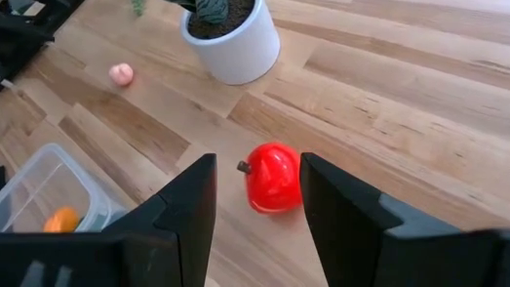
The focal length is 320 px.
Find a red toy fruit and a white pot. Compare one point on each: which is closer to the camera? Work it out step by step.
Red toy fruit: pixel (270, 169), depth ≈ 25.0 cm
White pot: pixel (238, 56), depth ≈ 33.1 cm
Compare the depths: 25.0 < 33.1
Closer: red toy fruit
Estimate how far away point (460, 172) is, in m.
0.24
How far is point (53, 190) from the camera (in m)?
0.41
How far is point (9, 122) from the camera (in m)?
0.54
